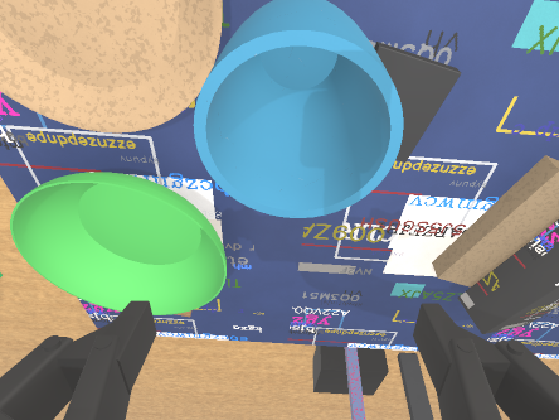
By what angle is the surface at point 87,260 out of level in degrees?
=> 46 degrees
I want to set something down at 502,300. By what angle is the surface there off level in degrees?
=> 71 degrees
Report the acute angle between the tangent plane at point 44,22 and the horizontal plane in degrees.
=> 0 degrees
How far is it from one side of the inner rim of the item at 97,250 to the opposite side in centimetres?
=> 16.4 centimetres
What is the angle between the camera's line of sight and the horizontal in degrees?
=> 48 degrees
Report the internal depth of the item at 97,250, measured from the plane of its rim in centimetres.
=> 4.0 centimetres
